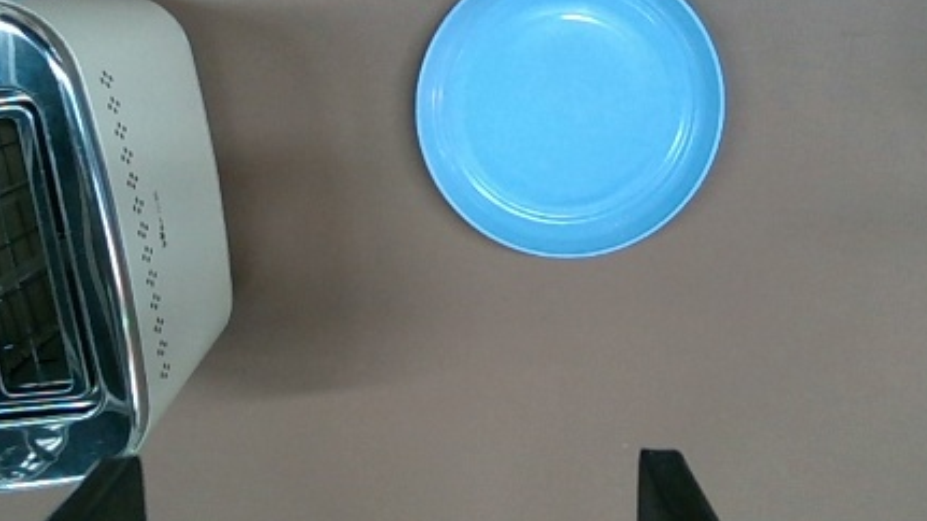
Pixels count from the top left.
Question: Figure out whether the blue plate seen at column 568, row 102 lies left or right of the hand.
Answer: right

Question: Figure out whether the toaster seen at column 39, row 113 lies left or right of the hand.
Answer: left

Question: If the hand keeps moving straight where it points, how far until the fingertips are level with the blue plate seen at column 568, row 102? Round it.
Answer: 39 centimeters

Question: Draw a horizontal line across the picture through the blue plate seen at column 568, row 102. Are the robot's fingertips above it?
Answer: no

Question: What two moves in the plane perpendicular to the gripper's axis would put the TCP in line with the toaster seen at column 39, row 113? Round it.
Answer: 18 centimeters left, 6 centimeters up

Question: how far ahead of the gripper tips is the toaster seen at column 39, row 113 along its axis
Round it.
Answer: 23 centimeters

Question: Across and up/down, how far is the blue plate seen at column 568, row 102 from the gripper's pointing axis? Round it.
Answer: 9 centimeters right, 6 centimeters up

